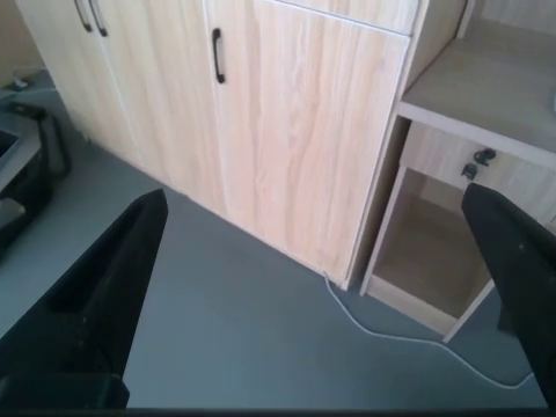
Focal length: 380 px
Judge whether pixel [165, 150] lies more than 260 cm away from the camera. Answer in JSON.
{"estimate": false}
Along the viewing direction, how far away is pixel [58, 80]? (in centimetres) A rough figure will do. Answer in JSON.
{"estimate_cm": 124}
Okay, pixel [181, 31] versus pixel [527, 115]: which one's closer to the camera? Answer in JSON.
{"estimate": "pixel [527, 115]"}
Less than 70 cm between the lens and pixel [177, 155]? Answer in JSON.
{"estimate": false}
